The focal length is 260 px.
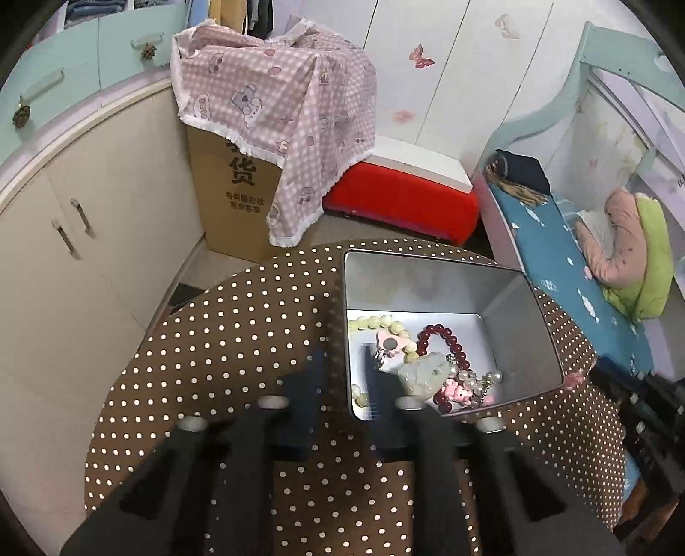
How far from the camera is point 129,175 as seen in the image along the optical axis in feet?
1.617

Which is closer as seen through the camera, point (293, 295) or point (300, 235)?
point (293, 295)

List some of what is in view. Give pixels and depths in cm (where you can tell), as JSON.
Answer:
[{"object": "cardboard carton", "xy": [240, 188], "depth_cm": 81.9}, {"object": "pale green bead bracelet", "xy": [377, 322]}, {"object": "grey metal box", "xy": [514, 325], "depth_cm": 17.4}, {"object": "dark red bead bracelet", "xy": [445, 338]}, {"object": "brown polka-dot table", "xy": [240, 342], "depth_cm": 17.3}, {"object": "blue sheet", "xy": [570, 265], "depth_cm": 84.9}]

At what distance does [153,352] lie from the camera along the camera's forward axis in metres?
0.151

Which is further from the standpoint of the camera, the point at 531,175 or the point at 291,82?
the point at 531,175

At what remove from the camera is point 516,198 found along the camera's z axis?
3.470 feet

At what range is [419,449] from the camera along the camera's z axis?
0.058 meters

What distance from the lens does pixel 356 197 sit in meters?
1.208

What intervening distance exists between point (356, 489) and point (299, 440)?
4.09 inches

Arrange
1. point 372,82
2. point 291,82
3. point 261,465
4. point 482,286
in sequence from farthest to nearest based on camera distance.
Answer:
point 372,82, point 291,82, point 482,286, point 261,465

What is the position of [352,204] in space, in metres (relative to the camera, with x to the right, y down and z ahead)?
(0.040, -0.401, 1.246)

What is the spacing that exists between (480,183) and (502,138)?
306 mm

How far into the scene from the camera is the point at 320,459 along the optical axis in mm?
136

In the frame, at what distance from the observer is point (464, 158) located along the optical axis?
4.153 ft

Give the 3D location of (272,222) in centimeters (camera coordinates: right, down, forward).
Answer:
(-20.4, -18.2, 72.0)

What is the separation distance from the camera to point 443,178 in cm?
109.1

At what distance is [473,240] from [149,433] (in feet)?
5.320

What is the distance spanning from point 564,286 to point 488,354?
0.910 metres
